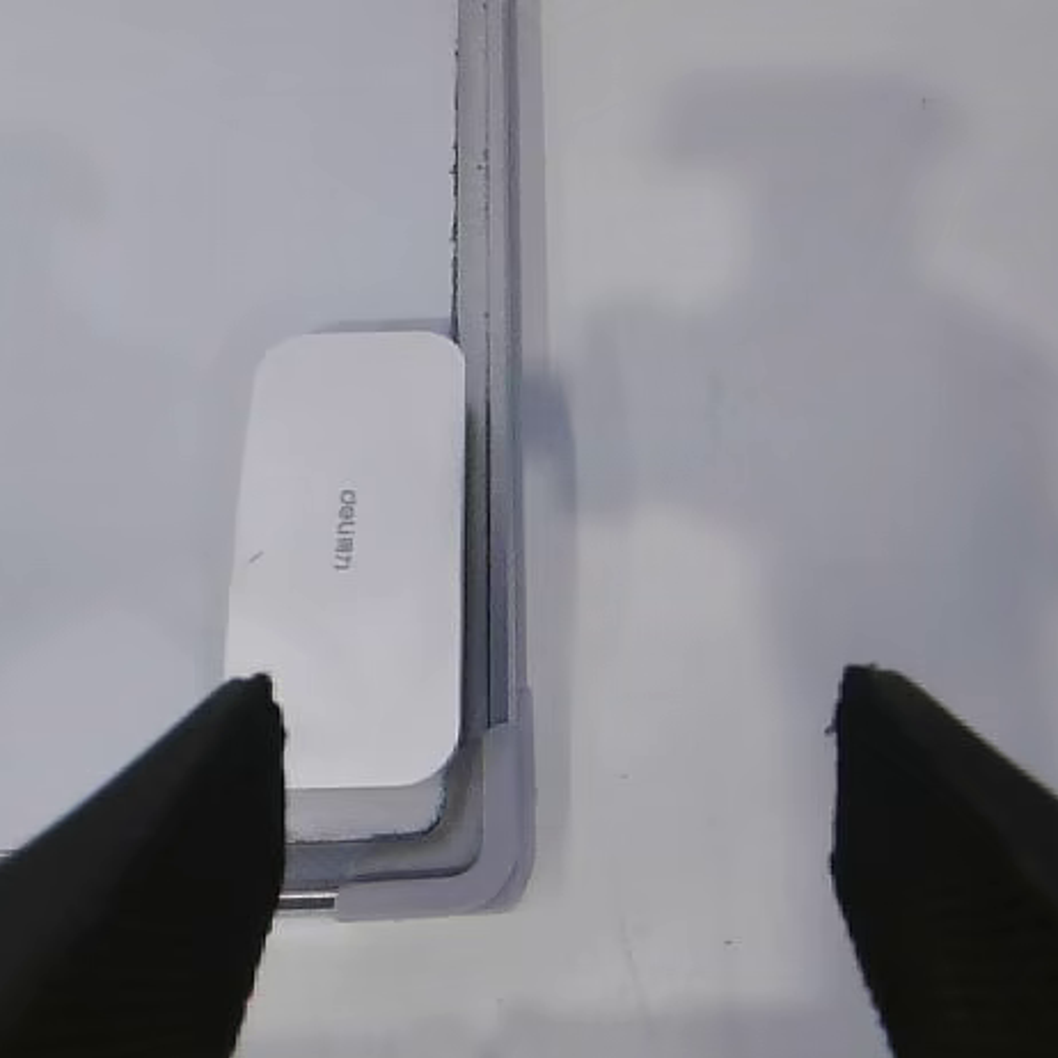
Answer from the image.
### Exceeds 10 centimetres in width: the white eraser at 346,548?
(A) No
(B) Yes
A

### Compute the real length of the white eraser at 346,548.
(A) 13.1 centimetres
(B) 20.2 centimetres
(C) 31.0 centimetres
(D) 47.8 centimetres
A

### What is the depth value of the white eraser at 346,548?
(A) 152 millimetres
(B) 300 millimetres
B

